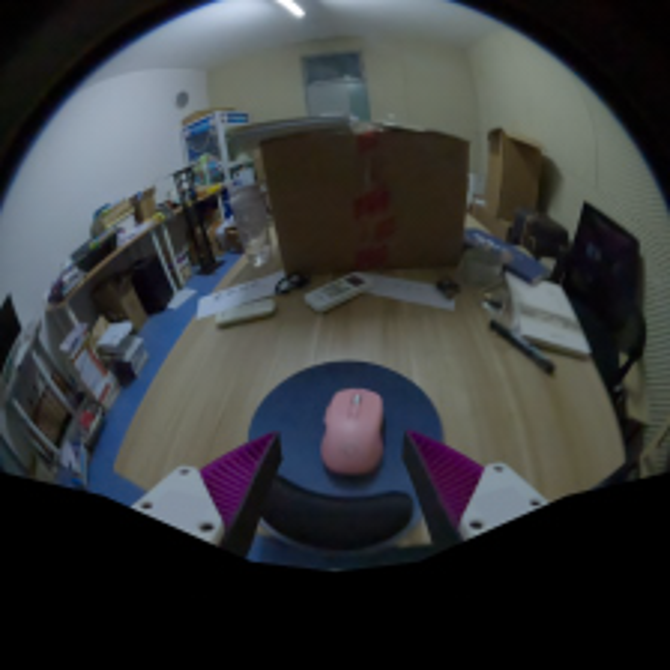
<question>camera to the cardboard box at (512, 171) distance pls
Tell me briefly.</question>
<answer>About 1.373 m.</answer>
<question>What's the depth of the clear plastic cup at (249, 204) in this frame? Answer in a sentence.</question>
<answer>It's roughly 0.545 m from the lens.</answer>
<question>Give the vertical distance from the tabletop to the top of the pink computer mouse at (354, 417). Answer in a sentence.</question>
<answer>Its top is 0.040 m up.</answer>
